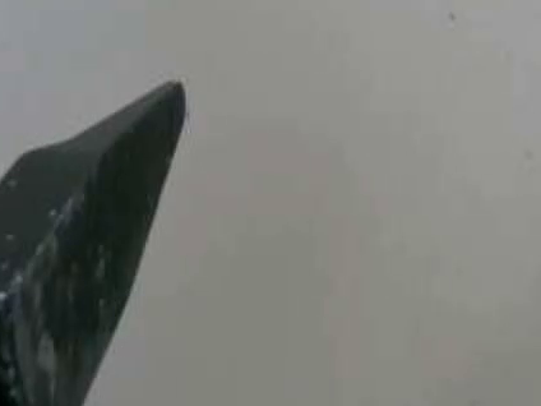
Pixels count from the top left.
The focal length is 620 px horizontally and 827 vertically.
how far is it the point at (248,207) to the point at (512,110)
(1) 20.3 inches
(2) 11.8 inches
2
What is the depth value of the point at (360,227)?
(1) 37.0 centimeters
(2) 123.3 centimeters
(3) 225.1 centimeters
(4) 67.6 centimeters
4
